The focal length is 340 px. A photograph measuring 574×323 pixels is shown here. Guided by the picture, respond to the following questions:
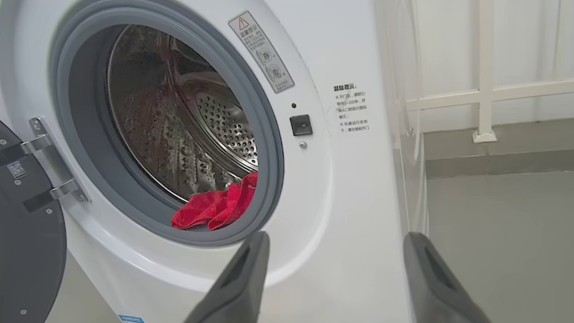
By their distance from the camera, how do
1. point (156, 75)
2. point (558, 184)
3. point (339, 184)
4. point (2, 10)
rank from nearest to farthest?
point (339, 184)
point (2, 10)
point (156, 75)
point (558, 184)

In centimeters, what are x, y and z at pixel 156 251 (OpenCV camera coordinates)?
(-20.9, 14.6, 56.1)

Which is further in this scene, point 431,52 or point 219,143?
point 431,52

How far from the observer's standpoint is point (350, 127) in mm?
327

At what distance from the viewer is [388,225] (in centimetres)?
35.7

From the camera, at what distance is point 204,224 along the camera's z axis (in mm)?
537

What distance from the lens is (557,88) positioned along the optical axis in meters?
0.883

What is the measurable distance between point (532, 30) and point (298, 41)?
905mm

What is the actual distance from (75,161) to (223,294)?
542mm

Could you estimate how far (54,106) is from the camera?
1.602ft

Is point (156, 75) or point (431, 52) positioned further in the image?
point (431, 52)

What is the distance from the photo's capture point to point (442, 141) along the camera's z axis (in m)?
1.069

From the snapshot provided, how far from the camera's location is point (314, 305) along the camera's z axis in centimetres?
45.7

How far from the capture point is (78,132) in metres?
0.500

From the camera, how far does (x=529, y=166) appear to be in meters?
0.907

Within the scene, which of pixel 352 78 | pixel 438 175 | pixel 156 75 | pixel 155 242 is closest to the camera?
pixel 352 78

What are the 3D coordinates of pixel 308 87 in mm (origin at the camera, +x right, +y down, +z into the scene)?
(22, -73, 344)

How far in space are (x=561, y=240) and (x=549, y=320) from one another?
239mm

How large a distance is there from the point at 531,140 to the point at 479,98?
203 millimetres

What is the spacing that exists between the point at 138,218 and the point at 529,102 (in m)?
1.118

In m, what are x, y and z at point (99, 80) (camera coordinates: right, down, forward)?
(-0.263, -0.113, 0.513)

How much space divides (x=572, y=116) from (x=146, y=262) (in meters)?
1.227

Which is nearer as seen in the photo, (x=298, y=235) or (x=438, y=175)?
(x=298, y=235)
